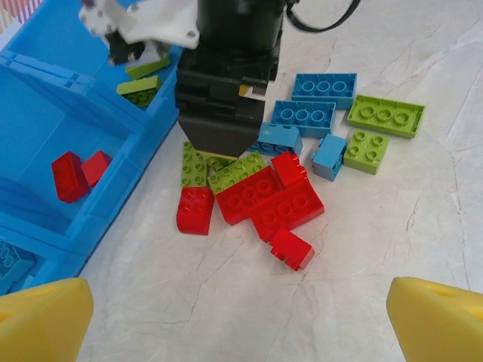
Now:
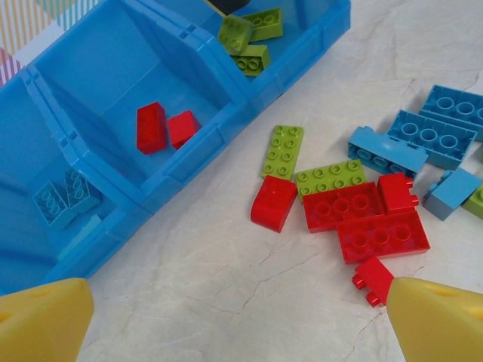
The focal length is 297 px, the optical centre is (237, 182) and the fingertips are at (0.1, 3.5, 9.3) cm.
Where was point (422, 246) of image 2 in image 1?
[318, 206]
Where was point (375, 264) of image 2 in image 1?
[284, 233]
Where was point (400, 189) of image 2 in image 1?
[289, 165]
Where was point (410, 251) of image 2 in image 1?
[311, 214]
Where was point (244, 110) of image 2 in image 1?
[147, 136]
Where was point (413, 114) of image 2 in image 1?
[286, 101]
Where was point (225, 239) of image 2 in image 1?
[161, 257]
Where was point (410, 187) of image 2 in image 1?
[298, 161]
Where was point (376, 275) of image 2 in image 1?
[289, 243]
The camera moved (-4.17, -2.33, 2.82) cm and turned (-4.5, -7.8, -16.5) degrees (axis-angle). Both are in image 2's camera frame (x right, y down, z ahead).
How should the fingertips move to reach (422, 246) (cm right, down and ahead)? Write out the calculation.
Match in image 1: (318, 206)
Lens distortion: small
Without the rotation = (318, 206) rotated by (4.5, 7.8, 16.5) degrees = (355, 212)
Disparity in x = 355 - 422 = -67 px
Pixels from centre = 355 - 237 = 118 px
Depth = (focal length * move right - pixels from centre * move ahead) / disparity = (297 * (-4.17) - 118 * 2.82) / (-67) = (-1238.49 - 332.76) / (-67) = -1571.25 / (-67) = 23.5 cm
Right of the camera ~ 14.9 cm
Down from the camera ~ 5.1 cm
From the fingertips = (right, down, depth) - fingertips = (14.9, 5.1, 23.5) - (0.1, 3.5, 9.3) = (14.8, 1.6, 14.2) cm
Would the fingertips close on that exact spot? no
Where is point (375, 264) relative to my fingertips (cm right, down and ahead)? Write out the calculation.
Match in image 1: (284, 233)
Lens distortion: small
Without the rotation = (284, 233) rotated by (4.5, 7.8, 16.5) degrees = (312, 228)
Disparity in x = 312 - 375 = -63 px
Pixels from centre = 312 - 237 = 75 px
Depth = (focal length * move right - pixels from centre * move ahead) / disparity = (297 * (-4.17) - 75 * 2.82) / (-63) = (-1238.49 - 211.5) / (-63) = -1449.99 / (-63) = 23.0 cm
Right of the camera = (x - centre x) * depth / focal length = (375 - 237) * 23.0 / 297 = 10.7 cm
Down from the camera = (y - centre y) * depth / focal length = (264 - 182) * 23.0 / 297 = 6.4 cm
From the fingertips = (right, down, depth) - fingertips = (10.7, 6.4, 23.0) - (0.1, 3.5, 9.3) = (10.6, 2.9, 13.7) cm
Would the fingertips close on that exact spot? no
